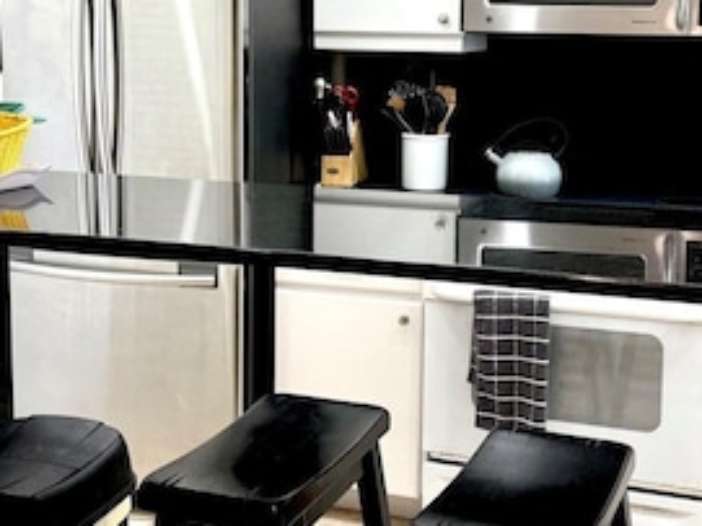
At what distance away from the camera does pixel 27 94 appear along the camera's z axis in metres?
3.17

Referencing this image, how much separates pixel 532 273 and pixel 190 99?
189cm

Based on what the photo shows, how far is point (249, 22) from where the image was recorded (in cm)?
303

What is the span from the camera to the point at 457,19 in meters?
3.20

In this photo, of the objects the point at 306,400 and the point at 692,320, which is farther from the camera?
the point at 692,320

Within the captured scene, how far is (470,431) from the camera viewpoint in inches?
122

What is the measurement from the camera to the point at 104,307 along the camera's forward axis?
324 centimetres

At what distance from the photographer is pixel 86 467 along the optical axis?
1.81 m

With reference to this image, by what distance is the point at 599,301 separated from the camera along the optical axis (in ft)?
9.39

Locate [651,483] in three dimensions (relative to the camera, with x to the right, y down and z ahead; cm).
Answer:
(77, 56, 296)

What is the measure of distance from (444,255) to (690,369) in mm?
1599

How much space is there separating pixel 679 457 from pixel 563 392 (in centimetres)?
33

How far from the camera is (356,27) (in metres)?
3.31

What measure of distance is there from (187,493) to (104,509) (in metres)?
0.32

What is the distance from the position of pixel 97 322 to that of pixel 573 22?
156 cm

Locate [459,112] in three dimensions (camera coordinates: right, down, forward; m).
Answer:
(0.34, -0.47, 3.58)

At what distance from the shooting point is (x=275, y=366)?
3231mm

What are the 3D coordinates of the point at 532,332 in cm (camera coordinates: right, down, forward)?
(46, 17, 291)

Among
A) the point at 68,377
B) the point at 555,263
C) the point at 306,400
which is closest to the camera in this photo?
the point at 555,263

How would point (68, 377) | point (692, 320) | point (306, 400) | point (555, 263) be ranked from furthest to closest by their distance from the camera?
point (68, 377) > point (692, 320) > point (306, 400) > point (555, 263)

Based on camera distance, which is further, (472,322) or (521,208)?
(472,322)

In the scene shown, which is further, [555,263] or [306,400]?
[306,400]

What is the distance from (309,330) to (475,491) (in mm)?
1701
